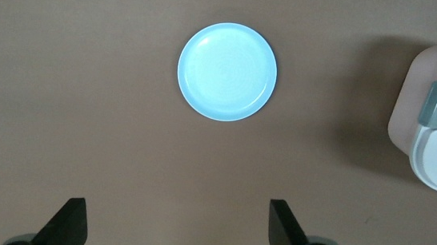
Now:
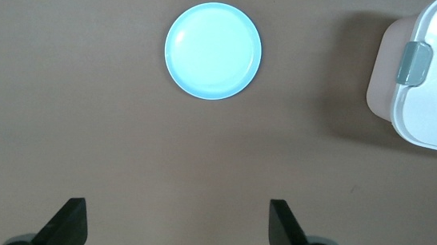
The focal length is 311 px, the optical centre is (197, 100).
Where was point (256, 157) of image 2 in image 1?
[266, 180]
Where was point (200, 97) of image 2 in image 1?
[211, 118]
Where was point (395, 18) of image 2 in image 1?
[427, 45]
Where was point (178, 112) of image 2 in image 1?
[190, 130]
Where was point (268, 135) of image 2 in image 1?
[280, 159]
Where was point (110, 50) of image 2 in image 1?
[124, 65]
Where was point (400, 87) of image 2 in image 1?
[422, 128]
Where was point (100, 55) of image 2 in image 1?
[115, 70]
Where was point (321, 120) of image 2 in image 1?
[337, 147]
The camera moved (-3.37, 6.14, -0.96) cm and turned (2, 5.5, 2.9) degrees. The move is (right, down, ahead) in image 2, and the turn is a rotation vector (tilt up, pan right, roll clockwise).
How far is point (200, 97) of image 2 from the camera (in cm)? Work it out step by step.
Match in image 1: (211, 118)
Lens distortion: small
With the camera's turn undone = (211, 118) rotated by (-2, -5.5, -2.9) degrees = (182, 129)
Disparity in y = 129 − 97 = 32 px
Pixels from centre = 129 − 100 = 29 px
Depth = (focal length × move down − pixels from centre × move ahead) / disparity = (311 × 6.14 − 29 × (-0.96)) / 32 = (1909.54 − (-27.84)) / 32 = 1937.38 / 32 = 60.5 cm
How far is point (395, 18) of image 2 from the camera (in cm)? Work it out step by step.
Match in image 1: (427, 45)
Lens distortion: small
With the camera's turn undone = (427, 45) rotated by (-2, -5.5, -2.9) degrees = (380, 49)
Disparity in y = 49 − 18 = 31 px
Pixels from centre = 49 − 100 = -51 px
Depth = (focal length × move down − pixels from centre × move ahead) / disparity = (311 × 6.14 − (-51) × (-0.96)) / 31 = (1909.54 − 48.96) / 31 = 1860.58 / 31 = 60.0 cm
